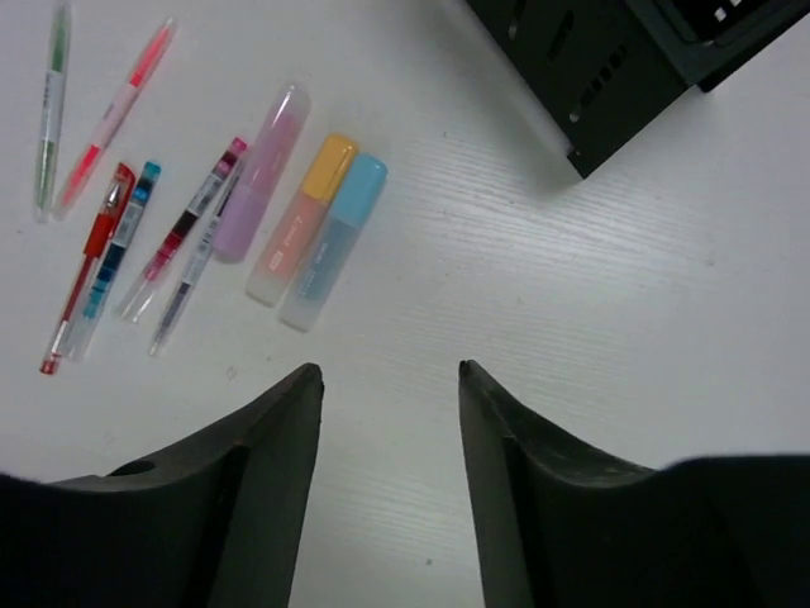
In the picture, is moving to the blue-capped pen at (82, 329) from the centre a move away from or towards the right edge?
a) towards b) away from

b) away from

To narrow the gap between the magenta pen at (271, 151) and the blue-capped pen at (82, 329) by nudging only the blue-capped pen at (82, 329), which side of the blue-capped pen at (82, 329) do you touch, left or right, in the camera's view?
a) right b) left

b) left

